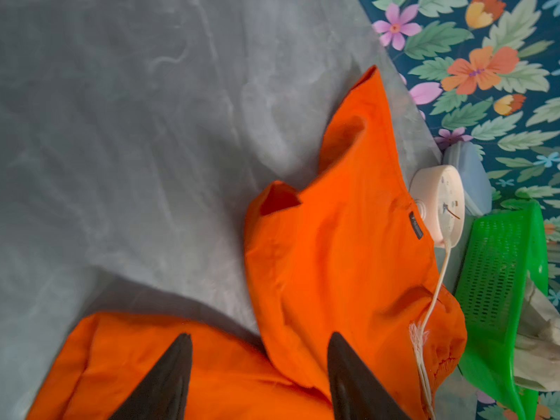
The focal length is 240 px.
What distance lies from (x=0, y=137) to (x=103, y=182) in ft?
0.156

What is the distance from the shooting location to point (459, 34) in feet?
1.127

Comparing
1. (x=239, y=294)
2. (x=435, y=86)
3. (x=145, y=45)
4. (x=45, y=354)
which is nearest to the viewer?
(x=45, y=354)

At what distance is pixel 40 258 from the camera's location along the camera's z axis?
0.116 meters

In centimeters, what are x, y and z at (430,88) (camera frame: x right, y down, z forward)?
(25.0, -19.0, 41.9)

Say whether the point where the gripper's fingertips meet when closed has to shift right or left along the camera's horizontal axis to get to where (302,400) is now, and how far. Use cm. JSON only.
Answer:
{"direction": "right", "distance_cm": 2.8}

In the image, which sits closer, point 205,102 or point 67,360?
point 67,360

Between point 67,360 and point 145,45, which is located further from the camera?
point 145,45

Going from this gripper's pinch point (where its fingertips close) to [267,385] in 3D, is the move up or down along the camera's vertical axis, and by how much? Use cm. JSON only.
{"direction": "down", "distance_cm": 8.2}

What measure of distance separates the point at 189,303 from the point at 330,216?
6.35 inches

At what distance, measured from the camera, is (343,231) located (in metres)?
0.270

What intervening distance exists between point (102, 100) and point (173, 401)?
0.508 feet

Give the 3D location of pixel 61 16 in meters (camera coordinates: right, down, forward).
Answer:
(-0.124, -0.102, 0.124)

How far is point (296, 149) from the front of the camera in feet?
0.775

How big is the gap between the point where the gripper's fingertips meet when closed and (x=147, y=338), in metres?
0.088

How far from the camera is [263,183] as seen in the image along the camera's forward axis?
210 mm

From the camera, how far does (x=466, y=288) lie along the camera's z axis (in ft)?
1.621

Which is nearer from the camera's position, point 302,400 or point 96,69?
point 96,69

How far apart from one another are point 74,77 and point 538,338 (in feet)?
2.036

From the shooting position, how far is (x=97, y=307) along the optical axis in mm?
132

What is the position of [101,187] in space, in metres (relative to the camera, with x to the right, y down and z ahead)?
(-0.109, -0.013, 0.134)

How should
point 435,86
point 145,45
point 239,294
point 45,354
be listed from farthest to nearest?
1. point 435,86
2. point 239,294
3. point 145,45
4. point 45,354

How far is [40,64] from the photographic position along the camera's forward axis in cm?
11.8

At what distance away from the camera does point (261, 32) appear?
212 millimetres

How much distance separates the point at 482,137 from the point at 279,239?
1.666ft

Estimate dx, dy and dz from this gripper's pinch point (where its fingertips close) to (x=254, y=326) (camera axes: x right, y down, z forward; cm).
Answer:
(-1.5, 4.4, 11.0)

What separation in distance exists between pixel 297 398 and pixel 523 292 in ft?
1.451
